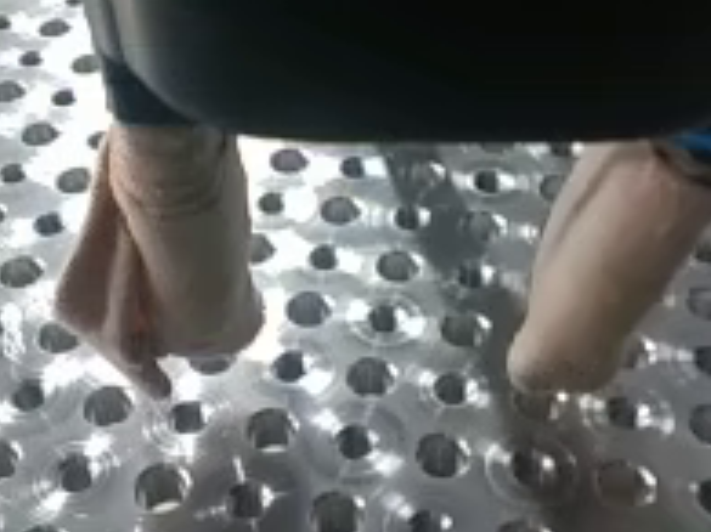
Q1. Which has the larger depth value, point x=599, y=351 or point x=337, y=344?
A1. point x=337, y=344

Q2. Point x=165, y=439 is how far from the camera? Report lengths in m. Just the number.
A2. 0.181

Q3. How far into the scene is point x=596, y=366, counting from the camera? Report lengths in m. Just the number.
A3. 0.155

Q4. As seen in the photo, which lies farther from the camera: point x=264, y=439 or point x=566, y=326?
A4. point x=264, y=439

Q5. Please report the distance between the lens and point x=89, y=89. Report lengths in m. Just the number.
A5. 0.256

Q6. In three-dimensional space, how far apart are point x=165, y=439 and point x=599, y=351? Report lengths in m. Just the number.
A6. 0.072

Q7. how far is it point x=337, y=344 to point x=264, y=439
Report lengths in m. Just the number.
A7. 0.023

